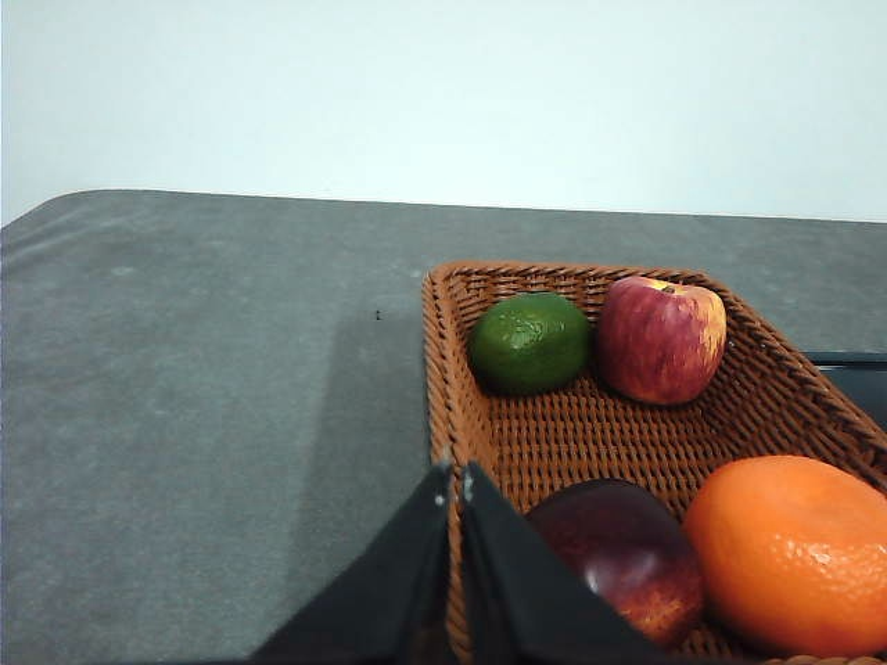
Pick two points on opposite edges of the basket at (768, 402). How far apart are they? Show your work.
Actual span ≈ 19.9 cm
Opposite edges: (428, 384), (847, 399)
Apparent span = √((847 − 428)² + (399 − 384)²) = 419 px
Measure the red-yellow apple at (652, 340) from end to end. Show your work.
Actual span ≈ 6.7 cm
Opposite edges: (598, 331), (722, 353)
Apparent span = √((722 − 598)² + (353 − 331)²) = 126 px
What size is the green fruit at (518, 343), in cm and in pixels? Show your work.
Actual span ≈ 6.9 cm
Opposite edges: (469, 343), (588, 343)
Apparent span = 588 − 469 = 119 px
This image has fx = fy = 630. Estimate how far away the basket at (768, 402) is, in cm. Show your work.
Distance from the camera = focal length × actual span ÷ apparent span = 630 × 19.9 ÷ 419 = 29.9 cm
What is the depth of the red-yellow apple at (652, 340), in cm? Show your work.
Distance from the camera = focal length × actual span ÷ apparent span = 630 × 6.7 ÷ 126 = 33.5 cm
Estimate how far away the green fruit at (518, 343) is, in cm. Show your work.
Distance from the camera = focal length × actual span ÷ apparent span = 630 × 6.9 ÷ 119 = 36.5 cm
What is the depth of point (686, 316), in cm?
33.7
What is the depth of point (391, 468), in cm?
32.7
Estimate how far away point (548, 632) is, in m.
0.07
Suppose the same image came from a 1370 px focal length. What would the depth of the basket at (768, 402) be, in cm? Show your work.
Distance from the camera = focal length × actual span ÷ apparent span = 1370 × 19.9 ÷ 419 = 65.1 cm
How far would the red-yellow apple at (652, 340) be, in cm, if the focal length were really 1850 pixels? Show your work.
Distance from the camera = focal length × actual span ÷ apparent span = 1850 × 6.7 ÷ 126 = 98.4 cm
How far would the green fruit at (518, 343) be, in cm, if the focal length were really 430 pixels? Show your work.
Distance from the camera = focal length × actual span ÷ apparent span = 430 × 6.9 ÷ 119 = 24.9 cm
